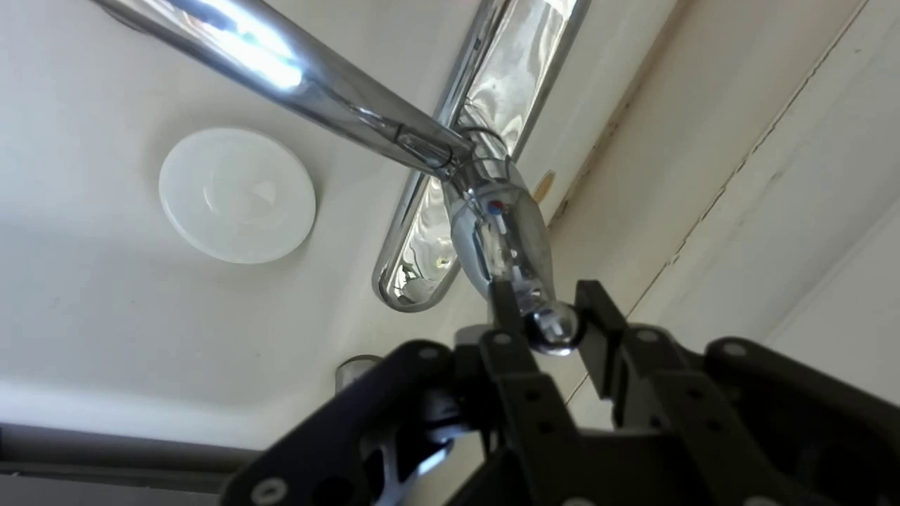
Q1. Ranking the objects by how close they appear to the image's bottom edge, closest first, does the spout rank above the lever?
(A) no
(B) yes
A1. (A) no

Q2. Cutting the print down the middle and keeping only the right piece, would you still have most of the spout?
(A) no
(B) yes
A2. (A) no

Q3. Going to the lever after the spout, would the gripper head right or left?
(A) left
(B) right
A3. (B) right

